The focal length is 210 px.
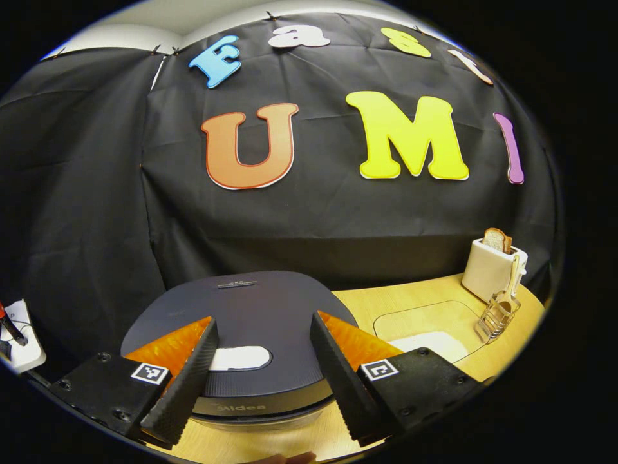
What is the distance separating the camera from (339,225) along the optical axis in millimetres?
480

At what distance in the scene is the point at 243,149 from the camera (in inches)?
18.45

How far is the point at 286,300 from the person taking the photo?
0.20m

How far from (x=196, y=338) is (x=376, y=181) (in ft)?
1.55

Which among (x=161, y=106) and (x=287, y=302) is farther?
(x=161, y=106)

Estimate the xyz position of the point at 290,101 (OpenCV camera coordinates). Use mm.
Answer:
(-27, -394, 440)

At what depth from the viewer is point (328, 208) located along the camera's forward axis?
1.559ft

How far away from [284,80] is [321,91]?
0.12 meters

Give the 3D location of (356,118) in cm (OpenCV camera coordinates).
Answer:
(13.1, -30.8, 41.9)

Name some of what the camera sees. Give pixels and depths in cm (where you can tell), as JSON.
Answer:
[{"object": "white toaster", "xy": [493, 273]}, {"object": "rice cooker", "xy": [243, 328], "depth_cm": 15.1}, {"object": "wooden table", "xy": [416, 309], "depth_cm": 40.6}, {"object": "pale button", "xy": [239, 359], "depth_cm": 11.1}, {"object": "wire chopstick holder", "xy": [493, 318]}]

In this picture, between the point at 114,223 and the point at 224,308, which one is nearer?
the point at 224,308

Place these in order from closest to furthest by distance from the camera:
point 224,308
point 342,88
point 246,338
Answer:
point 246,338 < point 224,308 < point 342,88

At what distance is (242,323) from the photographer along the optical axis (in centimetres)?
15.9

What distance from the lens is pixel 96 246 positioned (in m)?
0.36

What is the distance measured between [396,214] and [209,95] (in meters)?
0.69

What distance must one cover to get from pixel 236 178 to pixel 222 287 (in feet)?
1.14

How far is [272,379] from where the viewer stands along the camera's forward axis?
0.315 feet

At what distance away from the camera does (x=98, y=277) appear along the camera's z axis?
1.161ft
